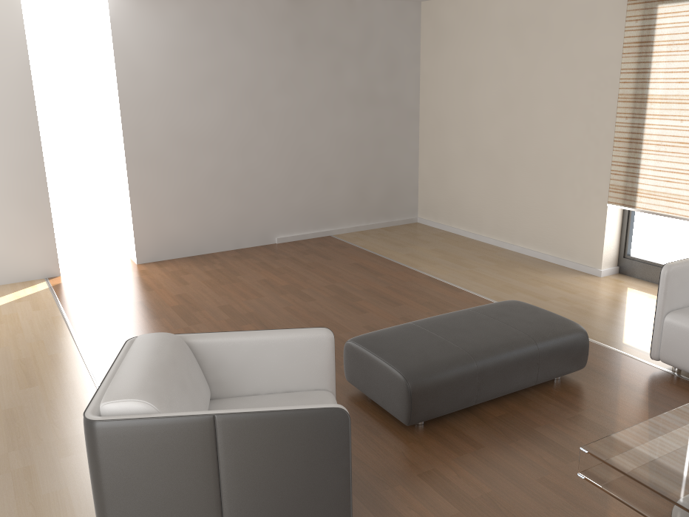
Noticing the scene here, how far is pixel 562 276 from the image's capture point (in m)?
5.82

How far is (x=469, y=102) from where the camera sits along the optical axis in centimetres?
694

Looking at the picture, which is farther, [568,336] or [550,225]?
[550,225]

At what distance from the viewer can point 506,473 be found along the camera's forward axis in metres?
2.97

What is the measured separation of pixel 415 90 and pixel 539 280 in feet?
9.77

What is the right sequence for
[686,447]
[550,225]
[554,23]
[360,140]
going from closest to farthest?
[686,447] → [554,23] → [550,225] → [360,140]

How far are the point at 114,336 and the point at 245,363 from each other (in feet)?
6.85

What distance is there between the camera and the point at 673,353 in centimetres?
383

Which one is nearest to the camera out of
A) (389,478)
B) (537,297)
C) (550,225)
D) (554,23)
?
(389,478)

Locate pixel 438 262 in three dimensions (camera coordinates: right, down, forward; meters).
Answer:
(0.90, 0.04, 6.29)

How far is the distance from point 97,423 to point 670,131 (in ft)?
15.1

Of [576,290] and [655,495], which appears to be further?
[576,290]

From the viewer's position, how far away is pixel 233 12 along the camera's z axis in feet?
20.8

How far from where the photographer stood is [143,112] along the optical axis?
6.13m

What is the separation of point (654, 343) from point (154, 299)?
372 centimetres

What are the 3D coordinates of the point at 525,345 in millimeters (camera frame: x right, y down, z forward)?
(987, 471, 3574)

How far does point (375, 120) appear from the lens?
7424 millimetres

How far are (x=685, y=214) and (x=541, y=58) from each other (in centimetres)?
196

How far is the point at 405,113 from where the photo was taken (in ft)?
24.9

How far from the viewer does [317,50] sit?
22.6 feet

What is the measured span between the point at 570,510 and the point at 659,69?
12.1 ft

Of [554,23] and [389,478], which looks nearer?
[389,478]

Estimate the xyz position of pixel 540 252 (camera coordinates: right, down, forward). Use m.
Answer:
(1.89, -0.06, 6.37)
